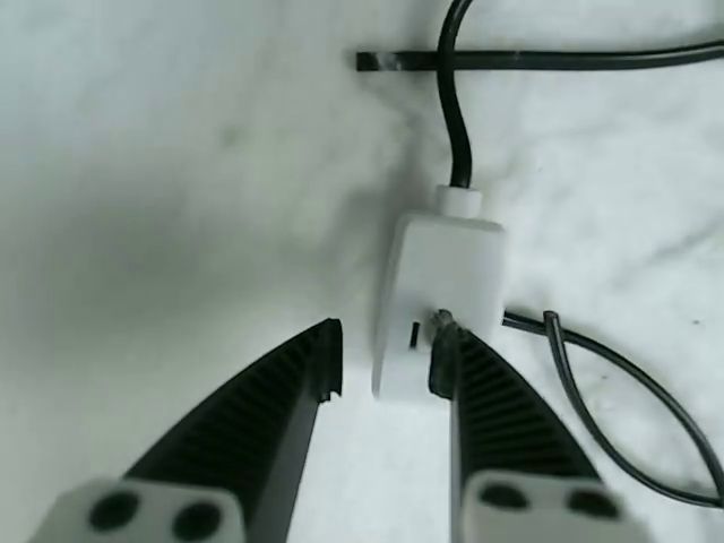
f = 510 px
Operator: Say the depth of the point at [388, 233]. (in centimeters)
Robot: approx. 13.7 cm
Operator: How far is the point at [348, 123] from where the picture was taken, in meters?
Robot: approx. 0.130 m
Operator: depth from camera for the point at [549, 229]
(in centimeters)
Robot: approx. 14.1 cm
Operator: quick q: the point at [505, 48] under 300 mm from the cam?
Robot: yes
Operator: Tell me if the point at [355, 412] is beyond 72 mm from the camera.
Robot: yes
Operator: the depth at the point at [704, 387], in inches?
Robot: approx. 6.1 in
